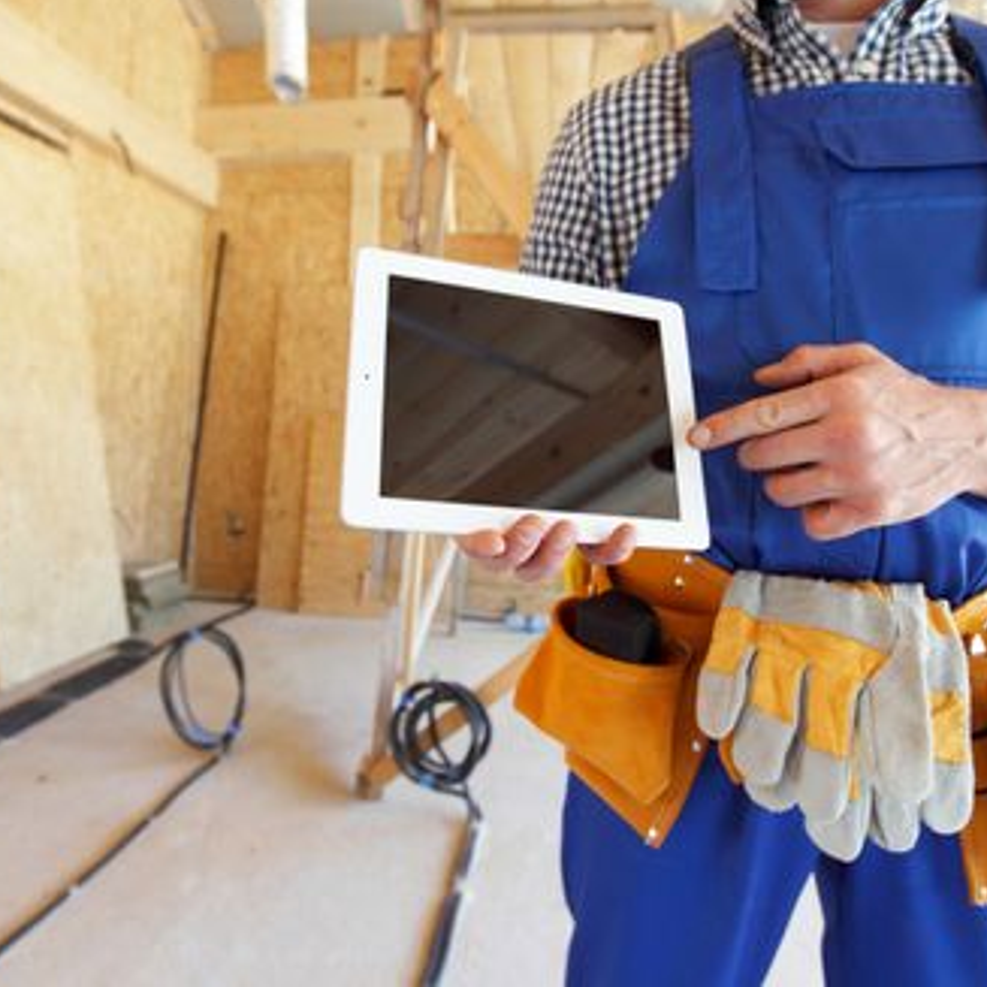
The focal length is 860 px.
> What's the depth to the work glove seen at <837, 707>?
63.3 cm.
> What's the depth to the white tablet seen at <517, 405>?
68.4 cm.
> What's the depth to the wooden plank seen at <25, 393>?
257.6 cm.
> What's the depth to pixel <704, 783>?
70.6 cm.
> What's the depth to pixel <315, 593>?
346.5 cm.
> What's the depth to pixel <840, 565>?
66.3 cm.
